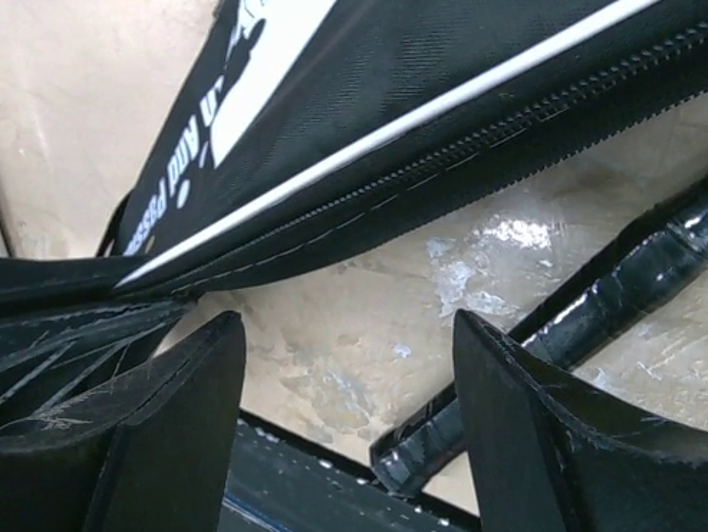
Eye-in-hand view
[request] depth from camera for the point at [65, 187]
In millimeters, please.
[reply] 414 mm
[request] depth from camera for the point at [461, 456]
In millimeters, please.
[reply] 255 mm
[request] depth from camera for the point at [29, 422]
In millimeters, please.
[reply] 76 mm
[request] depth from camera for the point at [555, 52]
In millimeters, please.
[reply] 91 mm
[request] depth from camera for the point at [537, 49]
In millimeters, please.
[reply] 93 mm
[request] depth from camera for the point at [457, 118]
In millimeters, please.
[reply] 103 mm
